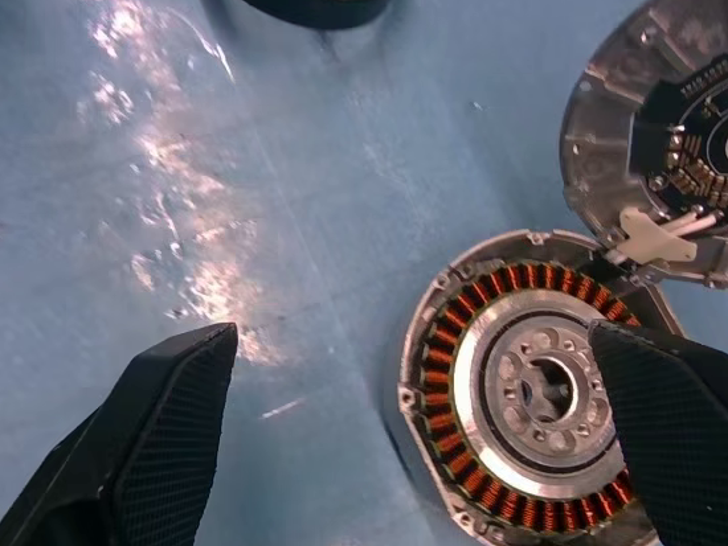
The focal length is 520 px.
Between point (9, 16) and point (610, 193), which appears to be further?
point (9, 16)

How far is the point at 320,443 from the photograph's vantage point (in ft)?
0.557

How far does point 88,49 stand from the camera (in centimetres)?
19.3

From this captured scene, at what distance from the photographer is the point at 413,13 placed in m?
0.234

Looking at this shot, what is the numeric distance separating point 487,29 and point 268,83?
108 millimetres

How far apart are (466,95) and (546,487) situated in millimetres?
159

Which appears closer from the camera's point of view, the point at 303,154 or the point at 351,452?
the point at 351,452

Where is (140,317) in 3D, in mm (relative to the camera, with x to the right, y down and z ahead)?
(-73, 15, 169)

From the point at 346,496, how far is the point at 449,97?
164 mm

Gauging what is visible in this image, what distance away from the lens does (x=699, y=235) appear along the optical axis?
0.149 meters

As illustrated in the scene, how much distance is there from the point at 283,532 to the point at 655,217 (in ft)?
0.482

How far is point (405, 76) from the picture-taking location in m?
0.223

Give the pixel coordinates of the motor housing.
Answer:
(534, 395)

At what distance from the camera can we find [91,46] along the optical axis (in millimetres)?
194

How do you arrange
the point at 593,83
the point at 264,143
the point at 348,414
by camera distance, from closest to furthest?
the point at 593,83, the point at 348,414, the point at 264,143

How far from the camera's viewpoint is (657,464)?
0.269ft

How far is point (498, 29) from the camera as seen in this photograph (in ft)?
0.798

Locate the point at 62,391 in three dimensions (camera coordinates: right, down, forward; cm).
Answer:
(-9.3, 3.7, 15.8)
